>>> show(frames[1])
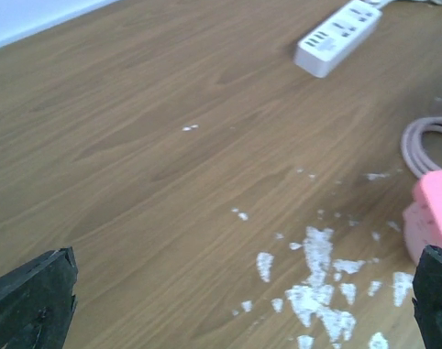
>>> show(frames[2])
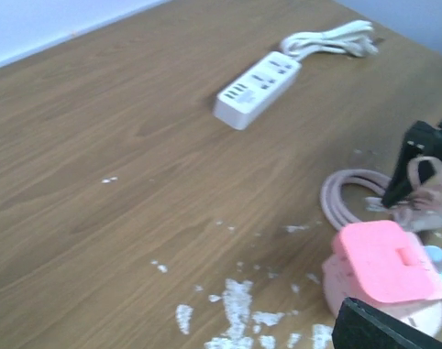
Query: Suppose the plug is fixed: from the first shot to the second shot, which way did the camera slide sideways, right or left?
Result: Right.
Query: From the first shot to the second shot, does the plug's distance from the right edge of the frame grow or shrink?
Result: Grow.
